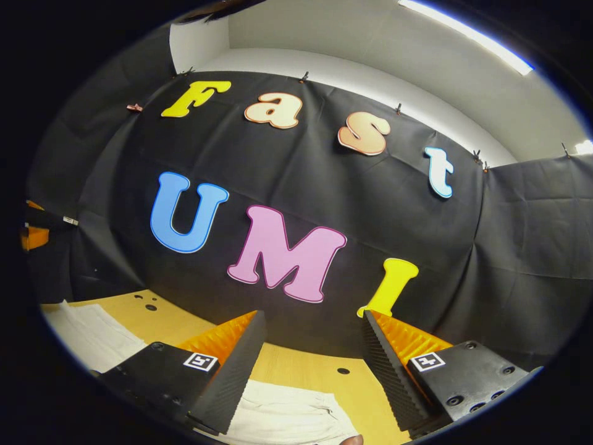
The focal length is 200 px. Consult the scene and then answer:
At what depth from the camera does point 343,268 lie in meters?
0.695

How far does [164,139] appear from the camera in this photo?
688 millimetres

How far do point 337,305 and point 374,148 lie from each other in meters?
0.727

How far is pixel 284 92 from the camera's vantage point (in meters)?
0.728

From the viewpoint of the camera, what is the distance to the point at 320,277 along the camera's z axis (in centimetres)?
69.0

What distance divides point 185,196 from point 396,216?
830 mm

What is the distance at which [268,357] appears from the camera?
1.989 ft

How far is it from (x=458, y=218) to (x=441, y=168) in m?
0.283

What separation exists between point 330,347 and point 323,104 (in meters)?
1.216

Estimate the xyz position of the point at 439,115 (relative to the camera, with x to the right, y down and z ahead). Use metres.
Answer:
(1.068, -0.955, 1.012)

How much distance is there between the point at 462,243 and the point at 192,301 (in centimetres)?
126.4

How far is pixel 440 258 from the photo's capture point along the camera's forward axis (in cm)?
68.9

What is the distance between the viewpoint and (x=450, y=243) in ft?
2.264

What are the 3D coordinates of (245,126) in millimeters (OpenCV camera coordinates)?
(-216, -443, 706)

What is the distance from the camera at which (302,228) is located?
693 mm

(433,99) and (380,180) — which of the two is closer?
(380,180)

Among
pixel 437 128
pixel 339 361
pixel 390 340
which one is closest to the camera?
pixel 390 340

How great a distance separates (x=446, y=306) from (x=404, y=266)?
0.374 m

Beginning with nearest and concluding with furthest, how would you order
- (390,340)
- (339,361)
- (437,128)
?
(390,340)
(339,361)
(437,128)

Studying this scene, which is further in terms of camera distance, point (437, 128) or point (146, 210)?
point (437, 128)

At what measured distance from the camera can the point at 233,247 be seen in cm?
70.1

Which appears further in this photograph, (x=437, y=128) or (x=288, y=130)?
(x=437, y=128)

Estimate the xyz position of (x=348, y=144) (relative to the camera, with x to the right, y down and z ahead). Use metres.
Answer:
(0.196, -0.347, 0.705)
